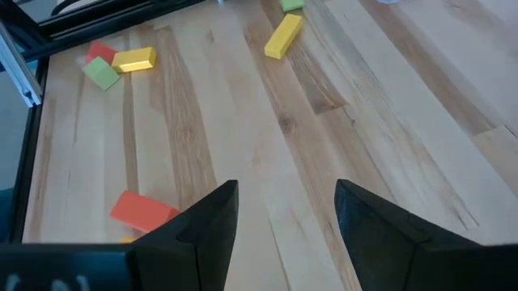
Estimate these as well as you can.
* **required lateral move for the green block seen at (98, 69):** left
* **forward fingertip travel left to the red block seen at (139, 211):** 122 millimetres
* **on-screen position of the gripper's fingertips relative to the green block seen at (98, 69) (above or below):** below
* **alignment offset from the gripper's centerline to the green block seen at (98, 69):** left by 246 millimetres; up by 30 millimetres
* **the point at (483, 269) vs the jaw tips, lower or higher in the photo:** lower
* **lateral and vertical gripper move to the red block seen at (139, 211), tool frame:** left by 133 millimetres; down by 93 millimetres
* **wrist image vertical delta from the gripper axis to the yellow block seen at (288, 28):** up by 83 millimetres
